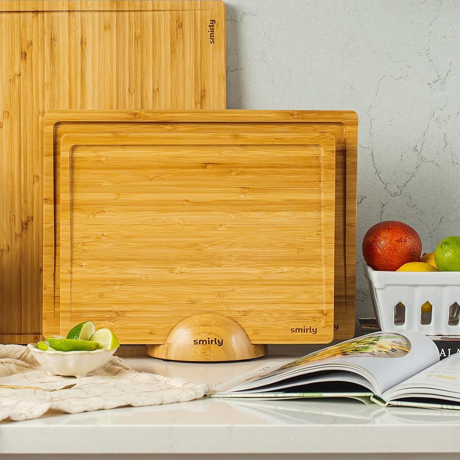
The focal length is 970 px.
the blood orange_width = 3.0 inches.
the blood orange observed depth = 48.9 inches.
the white ceramic bowl depth from viewpoint = 43.2 inches.
